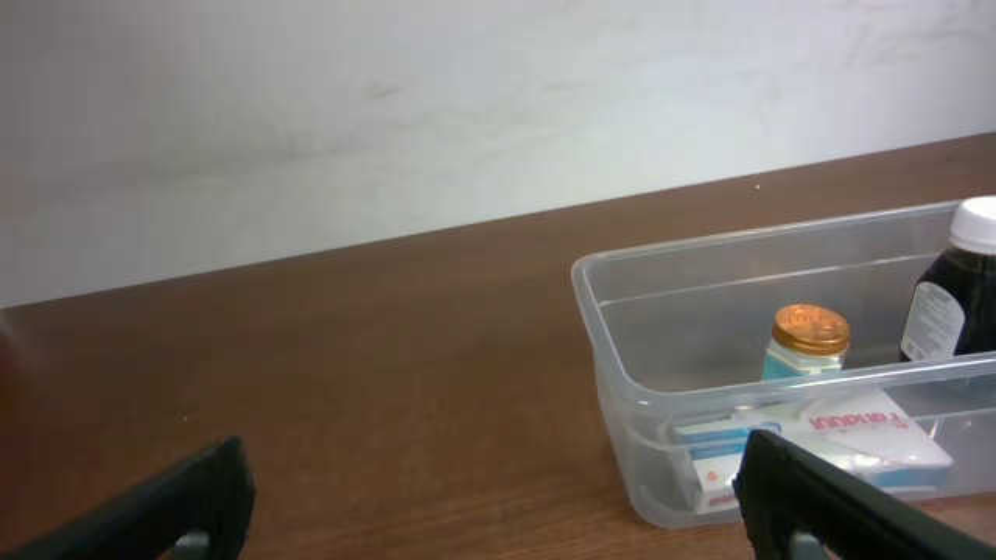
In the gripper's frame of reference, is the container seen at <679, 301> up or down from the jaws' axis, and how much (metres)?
0.083m down
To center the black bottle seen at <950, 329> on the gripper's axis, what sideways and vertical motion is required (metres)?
0.258m to the right; 0.078m down
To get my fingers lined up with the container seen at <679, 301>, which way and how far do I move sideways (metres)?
0.116m to the right
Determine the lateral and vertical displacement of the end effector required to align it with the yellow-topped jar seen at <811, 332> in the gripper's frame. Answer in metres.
0.185m to the right; 0.086m down
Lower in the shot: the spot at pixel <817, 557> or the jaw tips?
The spot at pixel <817, 557>
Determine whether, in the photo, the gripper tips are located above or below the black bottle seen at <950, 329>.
Below
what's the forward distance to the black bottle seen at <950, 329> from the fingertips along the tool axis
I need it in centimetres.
About 17.4cm
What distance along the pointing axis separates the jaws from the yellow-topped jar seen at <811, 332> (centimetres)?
About 18.3cm
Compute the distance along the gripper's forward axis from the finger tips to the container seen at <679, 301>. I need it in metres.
About 0.217m
